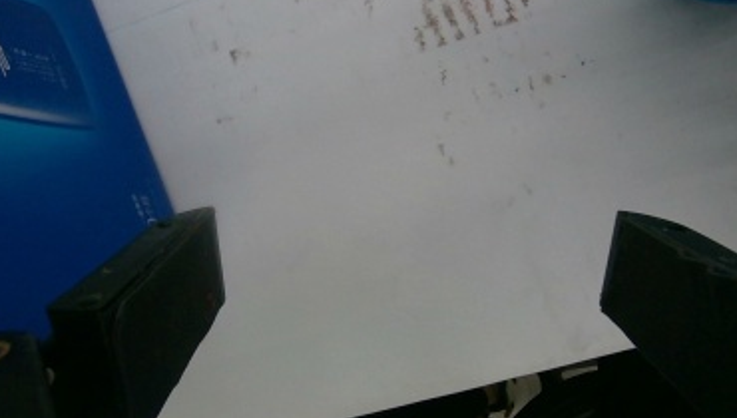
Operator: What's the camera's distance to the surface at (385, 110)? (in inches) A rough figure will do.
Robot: 11 inches
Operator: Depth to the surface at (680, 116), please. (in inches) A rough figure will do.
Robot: 10 inches
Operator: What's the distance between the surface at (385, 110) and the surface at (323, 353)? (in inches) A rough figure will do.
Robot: 7 inches
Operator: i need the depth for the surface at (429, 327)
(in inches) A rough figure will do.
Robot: 12 inches
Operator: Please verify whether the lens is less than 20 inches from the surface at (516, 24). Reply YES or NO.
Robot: YES
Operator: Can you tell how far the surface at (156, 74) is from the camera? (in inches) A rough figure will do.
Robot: 11 inches
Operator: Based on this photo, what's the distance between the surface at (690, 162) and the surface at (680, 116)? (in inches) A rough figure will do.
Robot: 1 inch
